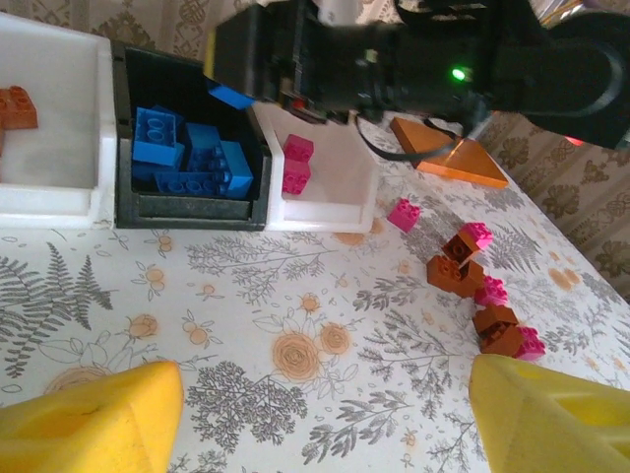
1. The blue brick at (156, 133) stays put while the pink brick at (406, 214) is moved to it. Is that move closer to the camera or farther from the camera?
closer
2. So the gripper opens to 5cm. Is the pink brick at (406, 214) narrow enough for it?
yes
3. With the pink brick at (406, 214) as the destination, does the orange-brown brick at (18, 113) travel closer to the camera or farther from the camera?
farther
